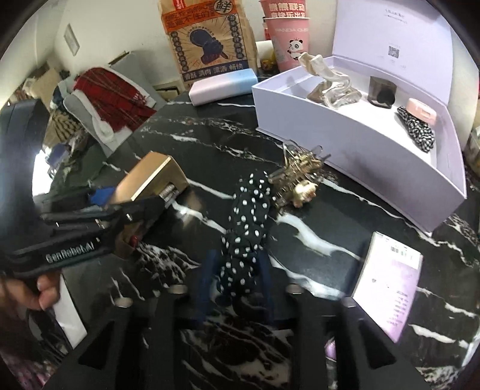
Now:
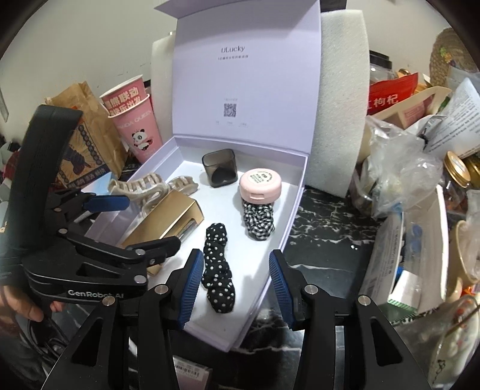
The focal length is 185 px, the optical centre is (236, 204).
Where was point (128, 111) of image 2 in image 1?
[292, 19]
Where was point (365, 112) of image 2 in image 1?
out of view
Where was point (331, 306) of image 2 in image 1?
on the gripper
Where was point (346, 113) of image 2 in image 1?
out of view
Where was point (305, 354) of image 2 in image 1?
on the gripper
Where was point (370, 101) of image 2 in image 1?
out of view
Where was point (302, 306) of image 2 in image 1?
on the gripper
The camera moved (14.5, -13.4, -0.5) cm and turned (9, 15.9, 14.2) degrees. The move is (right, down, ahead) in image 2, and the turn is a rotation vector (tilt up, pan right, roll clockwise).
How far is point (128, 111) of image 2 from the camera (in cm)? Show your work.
In image 1: (292, 19)
Lens distortion: too large to triangulate
Estimated depth ≈ 24.1 cm
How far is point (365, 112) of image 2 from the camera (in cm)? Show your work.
In image 1: out of view, so can't triangulate
Estimated depth ≈ 14.7 cm
